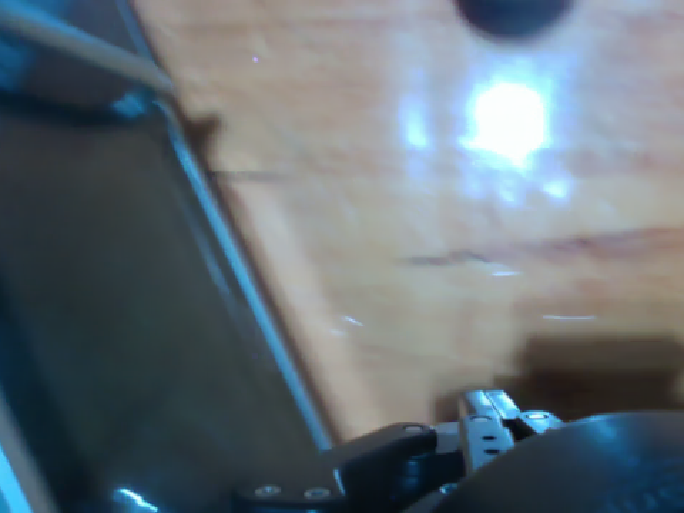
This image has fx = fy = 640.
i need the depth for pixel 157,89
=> Maybe 0.372 meters.
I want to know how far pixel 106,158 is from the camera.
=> 0.383 meters.
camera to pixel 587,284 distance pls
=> The camera is 0.405 meters from pixel 587,284.
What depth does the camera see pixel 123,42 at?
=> The depth is 0.427 meters.
